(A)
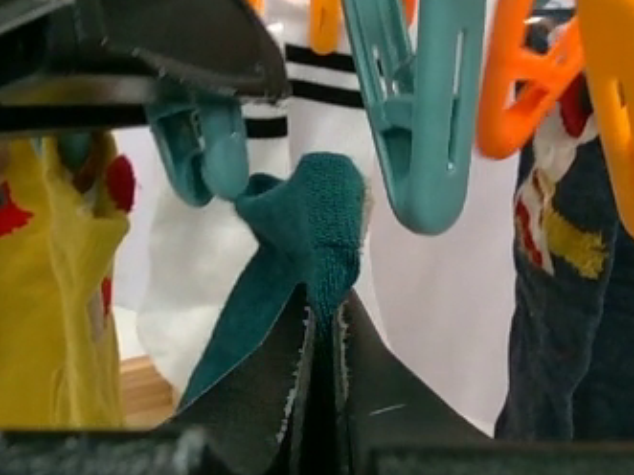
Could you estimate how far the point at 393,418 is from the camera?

approx. 84 millimetres

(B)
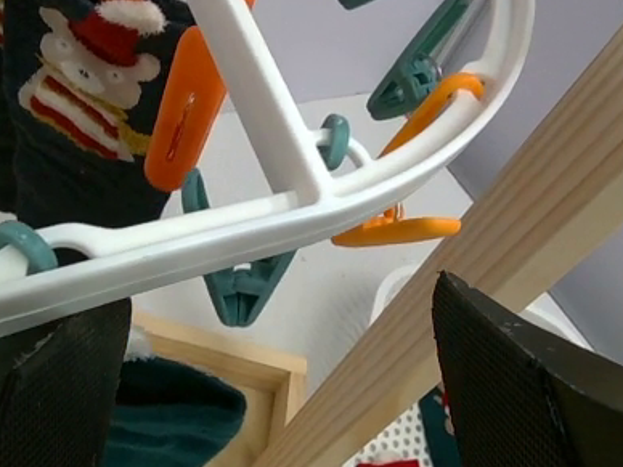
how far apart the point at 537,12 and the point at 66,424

approx. 819 millimetres

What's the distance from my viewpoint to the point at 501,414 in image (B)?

approx. 105 millimetres

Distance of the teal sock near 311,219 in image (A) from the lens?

approx. 135 millimetres

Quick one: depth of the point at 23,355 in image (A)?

approx. 341 millimetres

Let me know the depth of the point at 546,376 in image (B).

approx. 88 millimetres

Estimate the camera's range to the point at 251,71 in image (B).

approx. 126 millimetres

